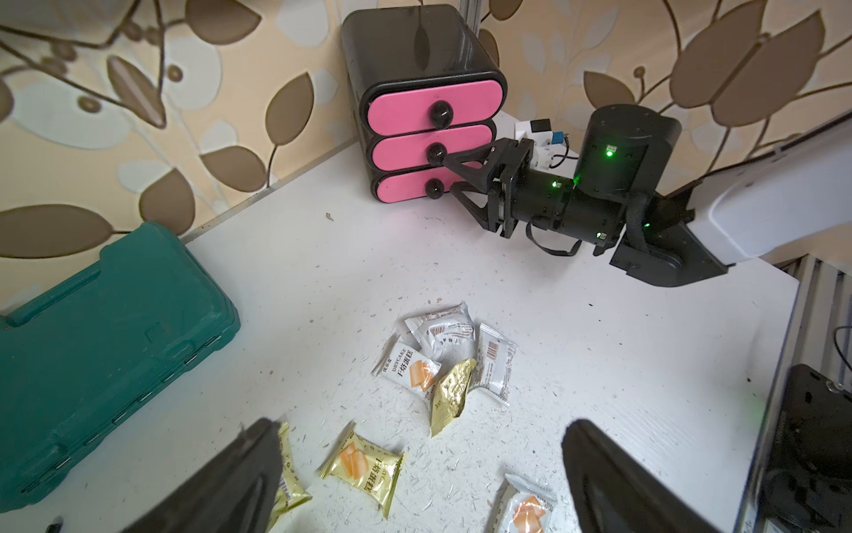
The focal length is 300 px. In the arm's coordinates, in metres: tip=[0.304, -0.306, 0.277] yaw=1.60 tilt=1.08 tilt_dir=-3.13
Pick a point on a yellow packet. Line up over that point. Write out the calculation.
Yellow packet: pixel (362, 463)
Where the gripper would land: (413, 471)
Gap right in the picture ≈ -0.051 m
Gap up in the picture ≈ 0.005 m
Picture right, in the arm's axes = (cos(yaw), sin(yaw)) = (cos(1.60), sin(1.60)) = (-0.029, 1.000)
Picture up, in the arm's axes = (-sin(yaw), cos(yaw)) = (-1.000, -0.029)
Move = gap right × picture right + gap up × picture up = -0.051 × (-0.029, 1.000) + 0.005 × (-1.000, -0.029) = (-0.004, -0.051) m
Target = tip + move = (0.304, -0.306) + (-0.004, -0.051) = (0.300, -0.357) m
Length of the move = √((-0.004)² + (-0.051)²) = 0.051 m
Lined up before the move (within 0.02 m)? 0.051 ≥ 0.02, so no
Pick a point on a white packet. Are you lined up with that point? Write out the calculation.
White packet: pixel (495, 352)
Where the gripper would land: (413, 471)
Gap right in the picture ≈ 0.096 m
Gap up in the picture ≈ 0.112 m
Picture right, in the arm's axes = (cos(yaw), sin(yaw)) = (cos(1.60), sin(1.60)) = (-0.029, 1.000)
Picture up, in the arm's axes = (-sin(yaw), cos(yaw)) = (-1.000, -0.029)
Move = gap right × picture right + gap up × picture up = 0.096 × (-0.029, 1.000) + 0.112 × (-1.000, -0.029) = (-0.115, 0.093) m
Target = tip + move = (0.304, -0.306) + (-0.115, 0.093) = (0.189, -0.213) m
Length of the move = √((-0.115)² + 0.093²) = 0.148 m
Lined up (within 0.02 m)? 0.148 ≥ 0.02, so no
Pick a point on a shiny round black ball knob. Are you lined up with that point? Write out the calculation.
Shiny round black ball knob: pixel (439, 112)
Where the gripper would land: (413, 471)
Gap right in the picture ≈ 0.023 m
Gap up in the picture ≈ 0.356 m
Picture right, in the arm's axes = (cos(yaw), sin(yaw)) = (cos(1.60), sin(1.60)) = (-0.029, 1.000)
Picture up, in the arm's axes = (-sin(yaw), cos(yaw)) = (-1.000, -0.029)
Move = gap right × picture right + gap up × picture up = 0.023 × (-0.029, 1.000) + 0.356 × (-1.000, -0.029) = (-0.357, 0.013) m
Target = tip + move = (0.304, -0.306) + (-0.357, 0.013) = (-0.053, -0.293) m
Length of the move = √((-0.357)² + 0.013²) = 0.357 m
Lined up (within 0.02 m)? 0.357 ≥ 0.02, so no
